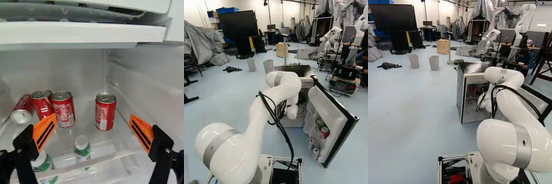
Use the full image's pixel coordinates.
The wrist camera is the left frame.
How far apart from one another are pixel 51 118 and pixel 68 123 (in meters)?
0.121

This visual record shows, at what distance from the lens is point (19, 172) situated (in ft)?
0.259

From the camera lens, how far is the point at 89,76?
0.411m

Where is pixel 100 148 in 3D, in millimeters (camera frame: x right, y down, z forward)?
(37, 239, 379)

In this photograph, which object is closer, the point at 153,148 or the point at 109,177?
the point at 153,148

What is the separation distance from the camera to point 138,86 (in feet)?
0.740

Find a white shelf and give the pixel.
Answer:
(67, 32)

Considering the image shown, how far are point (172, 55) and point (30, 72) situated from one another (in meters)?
0.405

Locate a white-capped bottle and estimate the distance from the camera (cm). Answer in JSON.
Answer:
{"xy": [82, 150], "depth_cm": 26.8}

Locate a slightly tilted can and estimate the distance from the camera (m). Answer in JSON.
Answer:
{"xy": [43, 105], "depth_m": 0.253}

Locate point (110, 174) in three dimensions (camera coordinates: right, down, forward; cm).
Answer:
(6.7, 29.2, 30.9)

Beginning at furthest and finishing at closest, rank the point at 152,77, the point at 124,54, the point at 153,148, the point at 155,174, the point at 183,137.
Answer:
the point at 124,54
the point at 152,77
the point at 183,137
the point at 153,148
the point at 155,174

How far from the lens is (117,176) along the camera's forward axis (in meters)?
0.301

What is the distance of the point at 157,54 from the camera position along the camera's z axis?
16.9 centimetres

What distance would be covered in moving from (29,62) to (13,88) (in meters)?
0.118

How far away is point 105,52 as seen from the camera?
38.3 centimetres

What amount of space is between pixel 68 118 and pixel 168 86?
0.243 meters

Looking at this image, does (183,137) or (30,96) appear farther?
(30,96)

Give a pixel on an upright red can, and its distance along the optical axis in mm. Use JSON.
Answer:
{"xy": [106, 112], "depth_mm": 237}

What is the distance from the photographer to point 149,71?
0.189m

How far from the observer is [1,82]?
0.312m
